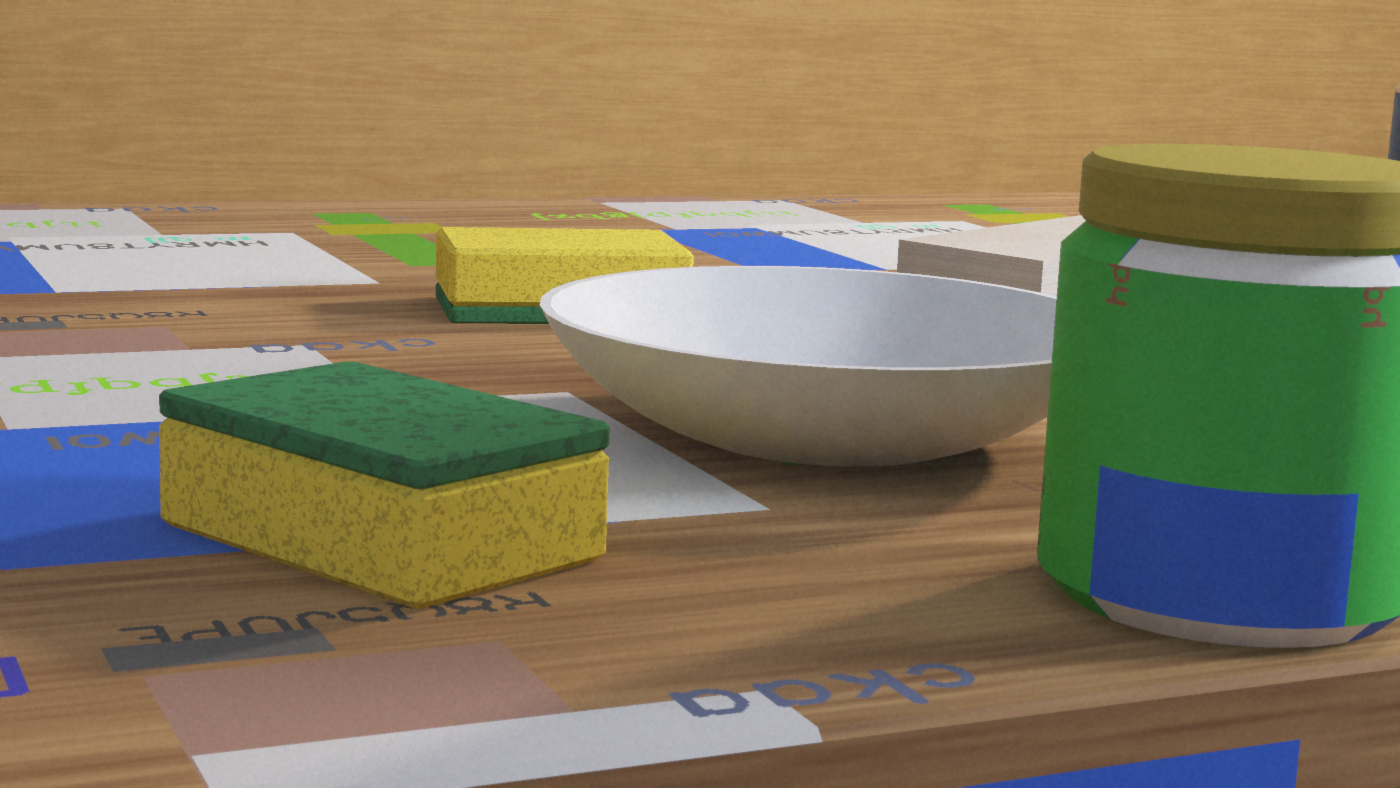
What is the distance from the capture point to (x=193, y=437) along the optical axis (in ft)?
1.578

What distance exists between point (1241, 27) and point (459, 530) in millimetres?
3379

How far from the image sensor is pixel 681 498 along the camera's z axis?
21.17 inches

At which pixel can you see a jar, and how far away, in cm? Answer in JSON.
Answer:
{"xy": [1228, 395], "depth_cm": 42.6}

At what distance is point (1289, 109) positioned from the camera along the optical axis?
145.06 inches

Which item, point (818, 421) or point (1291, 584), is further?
point (818, 421)

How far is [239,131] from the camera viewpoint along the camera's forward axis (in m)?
3.127

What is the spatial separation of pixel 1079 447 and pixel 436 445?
13.4cm

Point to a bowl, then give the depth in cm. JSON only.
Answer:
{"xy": [815, 332], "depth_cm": 67.4}

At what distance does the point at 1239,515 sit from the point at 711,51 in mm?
2955

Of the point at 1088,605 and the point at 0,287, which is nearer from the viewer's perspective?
the point at 1088,605

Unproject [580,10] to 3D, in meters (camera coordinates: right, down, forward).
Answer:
(-0.180, -0.577, 3.251)

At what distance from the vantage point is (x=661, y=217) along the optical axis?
3.506 ft

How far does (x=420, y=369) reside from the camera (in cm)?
68.0

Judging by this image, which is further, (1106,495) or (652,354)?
(652,354)

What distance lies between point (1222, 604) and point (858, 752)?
3.63 inches

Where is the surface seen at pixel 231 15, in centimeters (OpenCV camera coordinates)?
(-66.9, -54.1, 308.9)

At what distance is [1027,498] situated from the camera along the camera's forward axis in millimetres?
552

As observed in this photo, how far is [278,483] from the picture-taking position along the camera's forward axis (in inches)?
18.24
